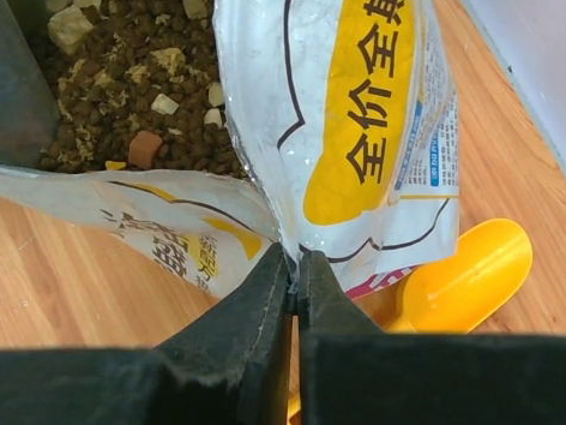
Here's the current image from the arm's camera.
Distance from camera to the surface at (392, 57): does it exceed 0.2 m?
No.
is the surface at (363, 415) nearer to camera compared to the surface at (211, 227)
Yes.
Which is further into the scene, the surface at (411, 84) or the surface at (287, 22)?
The surface at (411, 84).
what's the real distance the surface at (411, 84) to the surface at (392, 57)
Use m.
0.013 m.
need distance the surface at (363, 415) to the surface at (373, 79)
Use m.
0.129 m.
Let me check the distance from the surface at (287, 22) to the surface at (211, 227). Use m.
0.069 m.
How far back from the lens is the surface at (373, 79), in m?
0.148 m.
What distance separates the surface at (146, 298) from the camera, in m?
0.359 m.
